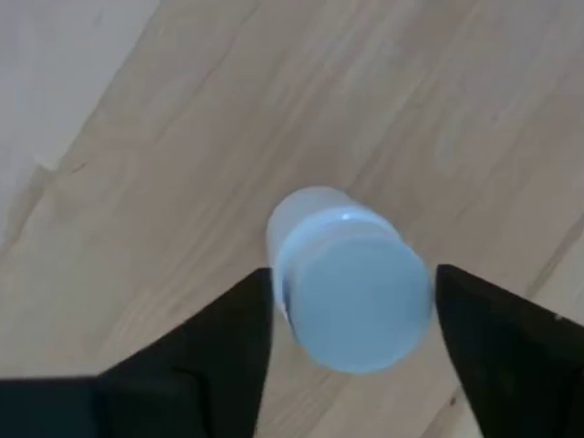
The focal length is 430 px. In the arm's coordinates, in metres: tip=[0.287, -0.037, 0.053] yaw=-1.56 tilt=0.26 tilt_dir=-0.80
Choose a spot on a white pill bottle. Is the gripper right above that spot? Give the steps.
White pill bottle: pixel (348, 288)
Going straight down, the gripper lands at: (351, 279)
Gap right in the image ≈ -0.004 m
Gap up in the image ≈ 0.002 m
Image right, in the arm's axes = (cos(yaw), sin(yaw)) = (cos(-1.56), sin(-1.56)) = (0.011, -1.000)
Image up, in the arm's axes = (-sin(yaw), cos(yaw)) = (1.000, 0.011)
Move = gap right × image right + gap up × image up = -0.004 × (0.011, -1.000) + 0.002 × (1.000, 0.011) = (0.002, 0.004) m
Target = tip + move = (0.287, -0.037) + (0.002, 0.004) = (0.289, -0.033) m
Length of the move = √(0.002² + 0.004²) = 0.004 m
Lined up (within 0.02 m)? 0.004 < 0.02, so yes
